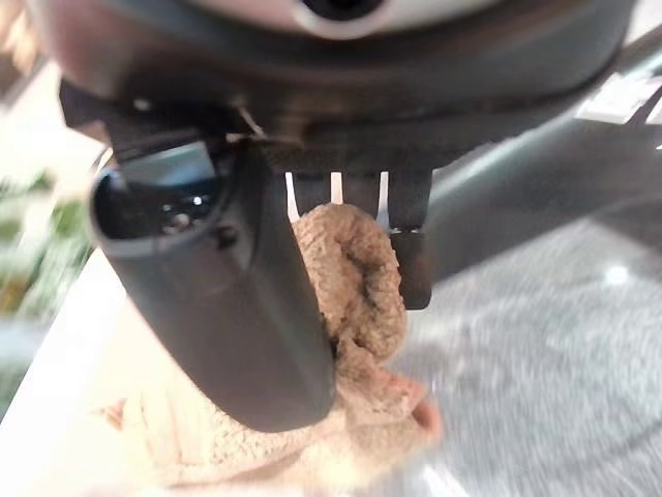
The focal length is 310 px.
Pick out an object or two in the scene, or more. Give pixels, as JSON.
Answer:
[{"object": "cloth", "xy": [357, 300]}]

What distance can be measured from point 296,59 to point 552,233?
17.3 centimetres

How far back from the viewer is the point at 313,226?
91mm

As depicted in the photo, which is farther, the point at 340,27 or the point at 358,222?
the point at 358,222

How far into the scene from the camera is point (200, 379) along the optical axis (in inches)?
2.64

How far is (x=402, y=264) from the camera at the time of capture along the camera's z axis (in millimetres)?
110

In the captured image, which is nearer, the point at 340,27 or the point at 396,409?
the point at 340,27

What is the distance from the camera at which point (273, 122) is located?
0.173ft

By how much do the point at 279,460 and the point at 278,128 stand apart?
0.323 feet

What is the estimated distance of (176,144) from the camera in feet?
0.173

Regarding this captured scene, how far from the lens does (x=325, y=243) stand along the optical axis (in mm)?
90

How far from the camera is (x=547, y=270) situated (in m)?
0.181

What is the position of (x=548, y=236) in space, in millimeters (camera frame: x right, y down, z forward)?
(117, -11, 168)

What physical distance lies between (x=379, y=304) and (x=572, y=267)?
14.9 centimetres

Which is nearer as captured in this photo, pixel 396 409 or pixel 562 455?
pixel 396 409

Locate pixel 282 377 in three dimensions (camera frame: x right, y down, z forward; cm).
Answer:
(-1.1, 2.7, 7.1)

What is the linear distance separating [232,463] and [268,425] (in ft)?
0.115

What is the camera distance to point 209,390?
7.0cm
